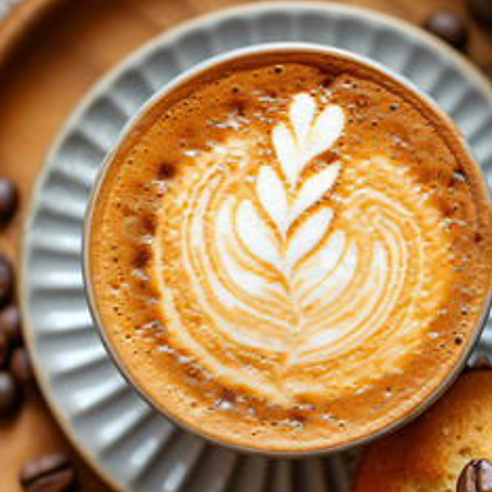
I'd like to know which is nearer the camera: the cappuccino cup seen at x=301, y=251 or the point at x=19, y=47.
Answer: The cappuccino cup seen at x=301, y=251
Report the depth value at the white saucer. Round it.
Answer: Approx. 44 cm
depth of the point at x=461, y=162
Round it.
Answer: Approx. 39 cm
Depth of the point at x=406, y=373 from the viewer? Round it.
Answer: Approx. 39 cm
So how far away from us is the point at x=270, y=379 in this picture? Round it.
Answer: Approx. 39 cm
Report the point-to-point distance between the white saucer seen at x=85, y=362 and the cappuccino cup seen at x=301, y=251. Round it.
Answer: Approx. 8 cm
